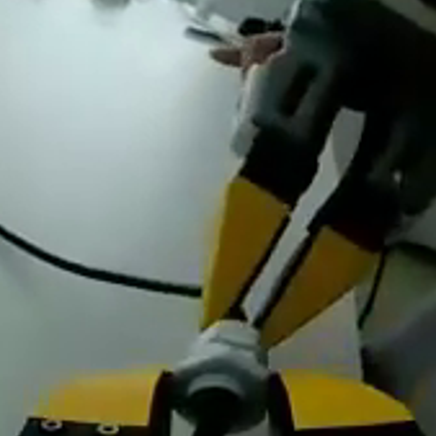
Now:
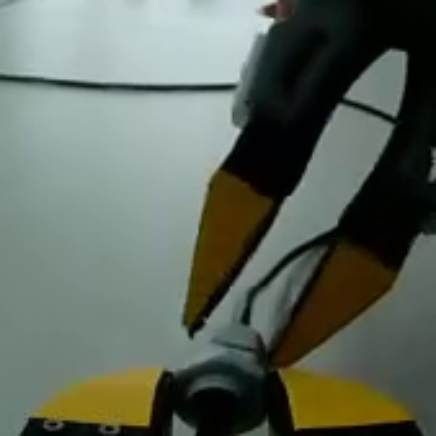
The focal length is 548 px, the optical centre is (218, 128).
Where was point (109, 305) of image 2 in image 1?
out of view
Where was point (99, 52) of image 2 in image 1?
out of view
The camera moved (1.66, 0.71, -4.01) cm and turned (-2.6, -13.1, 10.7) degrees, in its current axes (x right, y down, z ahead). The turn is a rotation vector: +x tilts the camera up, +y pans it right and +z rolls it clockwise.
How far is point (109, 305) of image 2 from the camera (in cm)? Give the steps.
Match in image 1: out of view, so can't triangulate
Depth ≈ 29.7 cm
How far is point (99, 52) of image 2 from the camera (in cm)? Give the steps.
Match in image 1: out of view, so can't triangulate
Depth ≈ 78.8 cm
